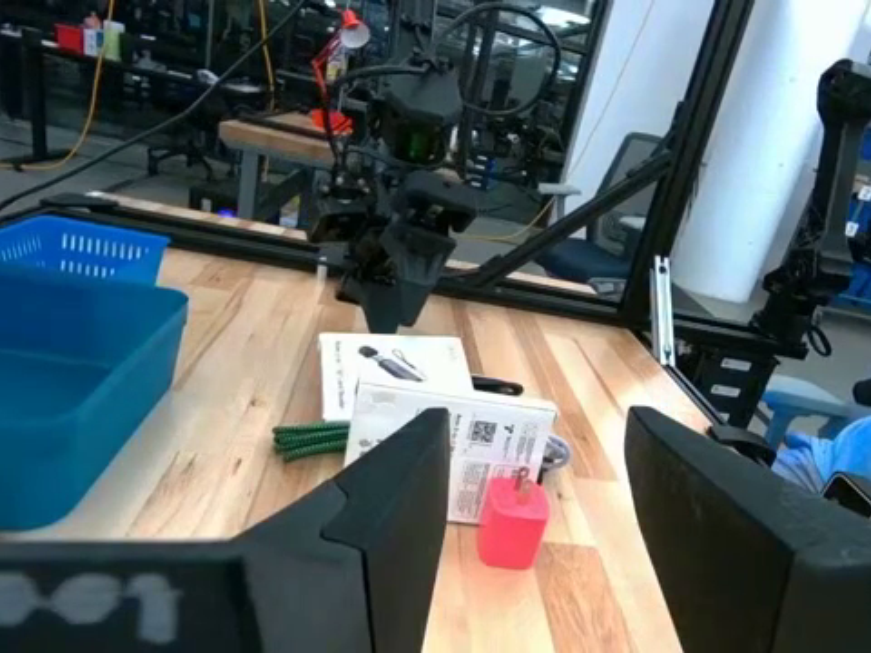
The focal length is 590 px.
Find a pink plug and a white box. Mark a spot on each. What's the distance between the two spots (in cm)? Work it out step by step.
Pink plug: at (516, 510), depth ≈ 32.4 cm
White box: at (499, 425), depth ≈ 33.1 cm
Offset across the image ≈ 4.7 cm
Depth offset = 33.1 − 32.4 = 0.7 cm
Distance = √(offset across the image² + depth offset²) = √(4.7² + 0.7²) = 4.8 cm
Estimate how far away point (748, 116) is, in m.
4.288
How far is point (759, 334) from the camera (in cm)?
87.1
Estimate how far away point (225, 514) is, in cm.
32.8
